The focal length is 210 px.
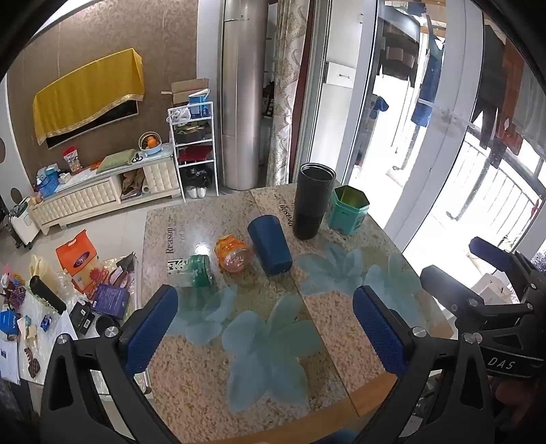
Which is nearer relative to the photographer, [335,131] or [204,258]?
[204,258]

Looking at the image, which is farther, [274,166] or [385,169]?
[385,169]

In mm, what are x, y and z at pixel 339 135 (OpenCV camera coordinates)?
(654, -845, 1716)

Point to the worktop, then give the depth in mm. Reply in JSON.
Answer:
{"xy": [341, 324], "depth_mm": 356}

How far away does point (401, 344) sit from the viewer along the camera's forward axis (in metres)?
0.061

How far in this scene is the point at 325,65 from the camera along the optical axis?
1193mm

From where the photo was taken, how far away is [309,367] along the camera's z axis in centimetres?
29.8

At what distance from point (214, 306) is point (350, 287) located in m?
0.284

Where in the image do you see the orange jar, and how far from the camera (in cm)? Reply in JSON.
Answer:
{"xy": [232, 253], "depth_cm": 39.6}

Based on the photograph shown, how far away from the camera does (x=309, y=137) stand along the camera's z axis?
1614 mm

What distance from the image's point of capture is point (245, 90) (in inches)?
49.38

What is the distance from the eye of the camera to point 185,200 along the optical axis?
5.662ft

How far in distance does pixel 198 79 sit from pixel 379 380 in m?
1.955

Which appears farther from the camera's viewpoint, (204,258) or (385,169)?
(385,169)

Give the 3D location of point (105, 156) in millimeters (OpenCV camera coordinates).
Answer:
(-1509, -657, 1426)

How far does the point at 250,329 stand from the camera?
0.346 meters

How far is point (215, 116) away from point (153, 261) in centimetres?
136.4

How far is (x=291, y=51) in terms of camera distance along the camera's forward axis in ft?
3.289

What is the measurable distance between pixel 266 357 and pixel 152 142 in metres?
1.697
